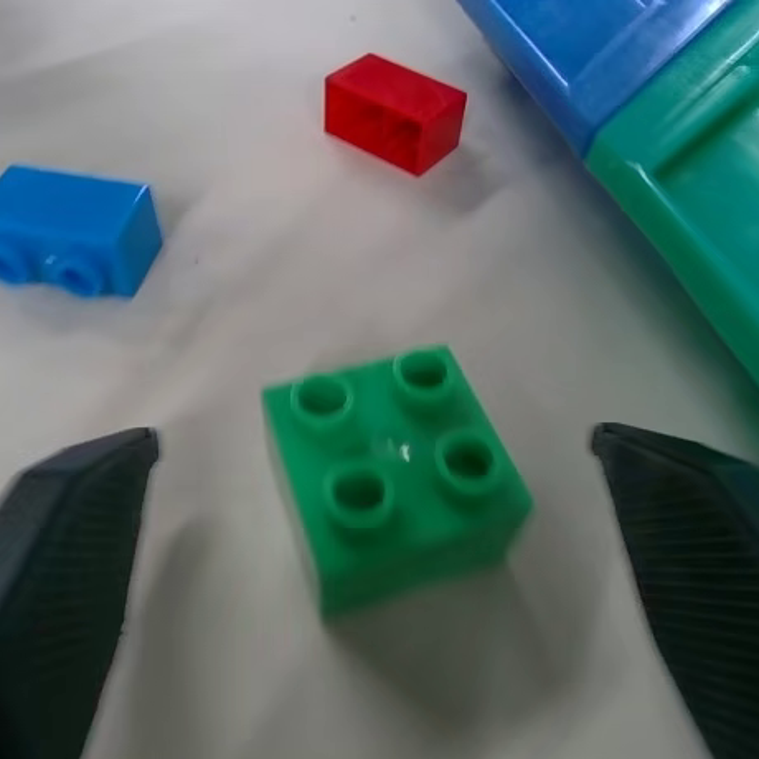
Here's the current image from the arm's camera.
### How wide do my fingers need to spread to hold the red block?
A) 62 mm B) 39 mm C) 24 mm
C

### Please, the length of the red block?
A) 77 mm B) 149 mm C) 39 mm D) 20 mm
C

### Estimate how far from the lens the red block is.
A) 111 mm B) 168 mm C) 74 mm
B

